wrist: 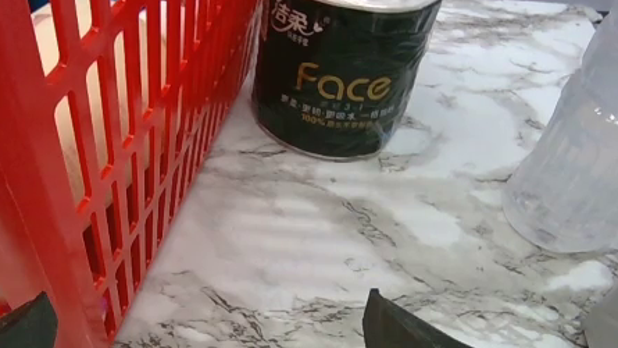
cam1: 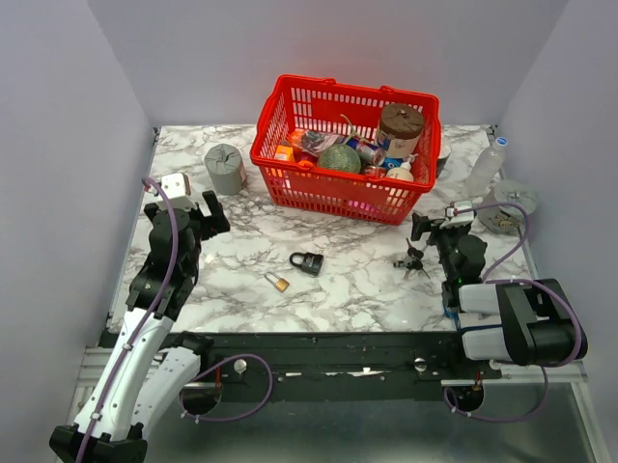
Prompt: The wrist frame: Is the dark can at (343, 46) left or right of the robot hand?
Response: Right

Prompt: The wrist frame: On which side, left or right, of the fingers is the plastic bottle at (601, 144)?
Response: Right

